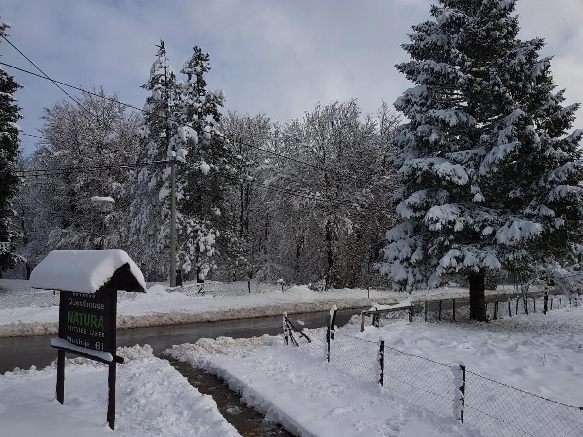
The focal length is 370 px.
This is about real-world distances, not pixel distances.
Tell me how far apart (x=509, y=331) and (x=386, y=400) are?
8.79 m

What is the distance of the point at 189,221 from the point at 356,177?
12937 millimetres

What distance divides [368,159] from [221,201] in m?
12.2

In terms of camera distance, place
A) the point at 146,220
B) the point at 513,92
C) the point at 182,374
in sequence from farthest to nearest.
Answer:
the point at 146,220 → the point at 513,92 → the point at 182,374

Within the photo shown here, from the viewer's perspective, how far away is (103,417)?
603 cm

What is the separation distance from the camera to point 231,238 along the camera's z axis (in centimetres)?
2455

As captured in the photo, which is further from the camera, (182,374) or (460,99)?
(460,99)

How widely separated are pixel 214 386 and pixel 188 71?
2148 cm

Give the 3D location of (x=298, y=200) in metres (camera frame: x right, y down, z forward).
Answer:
(0.51, -1.32, 26.91)

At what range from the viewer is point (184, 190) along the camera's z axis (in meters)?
23.5

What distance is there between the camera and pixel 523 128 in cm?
1358

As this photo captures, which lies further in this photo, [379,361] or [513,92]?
[513,92]

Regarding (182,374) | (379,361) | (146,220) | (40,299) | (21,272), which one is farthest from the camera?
(21,272)

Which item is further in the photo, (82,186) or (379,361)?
(82,186)

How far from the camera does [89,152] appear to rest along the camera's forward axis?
2861cm

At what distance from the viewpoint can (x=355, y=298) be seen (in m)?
25.0

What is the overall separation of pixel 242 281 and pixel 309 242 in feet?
21.1

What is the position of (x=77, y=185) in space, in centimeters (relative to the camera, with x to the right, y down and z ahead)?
(-1537, -239, 2662)

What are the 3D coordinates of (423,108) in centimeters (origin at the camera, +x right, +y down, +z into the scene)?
(540, -451, 1511)

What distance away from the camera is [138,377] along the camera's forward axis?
8461 millimetres

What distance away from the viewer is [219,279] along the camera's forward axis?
32.3 metres

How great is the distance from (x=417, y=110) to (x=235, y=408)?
1282 cm

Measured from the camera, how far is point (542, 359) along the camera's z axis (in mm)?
9227
